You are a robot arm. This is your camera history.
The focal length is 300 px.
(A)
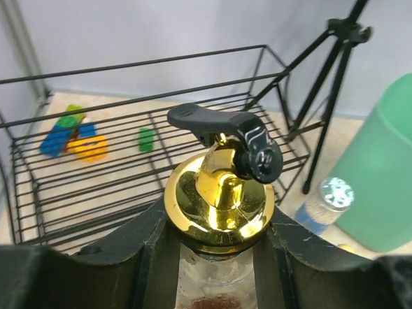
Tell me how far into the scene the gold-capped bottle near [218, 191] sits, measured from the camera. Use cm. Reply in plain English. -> That's 9.5 cm.
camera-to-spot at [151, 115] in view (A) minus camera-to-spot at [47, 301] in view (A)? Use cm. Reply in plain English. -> The spot at [151, 115] in view (A) is 69.2 cm farther back.
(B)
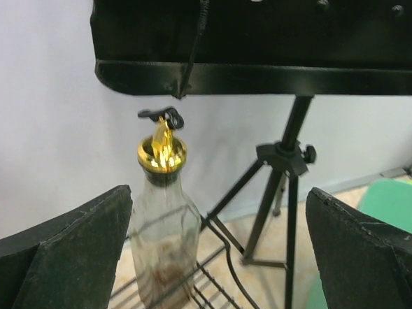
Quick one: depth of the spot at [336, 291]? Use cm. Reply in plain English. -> It's 10.7 cm away.
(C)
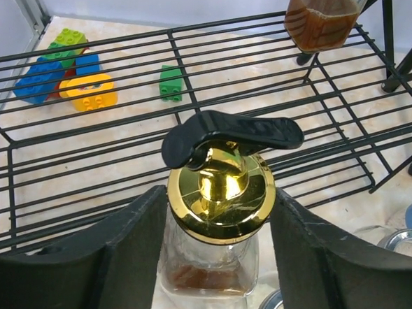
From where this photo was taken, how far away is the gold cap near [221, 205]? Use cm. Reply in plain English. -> The camera is 9.5 cm from the gold cap near [221, 205].
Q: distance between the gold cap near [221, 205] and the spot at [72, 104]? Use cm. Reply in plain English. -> They're about 40.4 cm apart.
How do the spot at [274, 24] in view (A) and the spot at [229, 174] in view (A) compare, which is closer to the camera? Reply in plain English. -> Going with the spot at [229, 174] in view (A).
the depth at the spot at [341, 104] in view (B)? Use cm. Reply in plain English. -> It's 58.8 cm away.
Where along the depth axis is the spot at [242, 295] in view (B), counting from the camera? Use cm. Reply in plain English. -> The spot at [242, 295] in view (B) sits about 54.2 cm away.
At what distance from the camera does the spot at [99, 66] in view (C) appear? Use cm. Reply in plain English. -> The camera is 45.8 cm from the spot at [99, 66] in view (C).
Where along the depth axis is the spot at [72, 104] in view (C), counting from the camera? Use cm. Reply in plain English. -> Maybe 43.7 cm.
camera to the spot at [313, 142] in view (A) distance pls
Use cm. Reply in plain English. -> The spot at [313, 142] in view (A) sits about 74.2 cm away.
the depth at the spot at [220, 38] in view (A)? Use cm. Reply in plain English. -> The depth is 67.1 cm.
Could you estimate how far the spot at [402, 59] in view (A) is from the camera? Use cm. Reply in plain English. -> 72.0 cm or so.
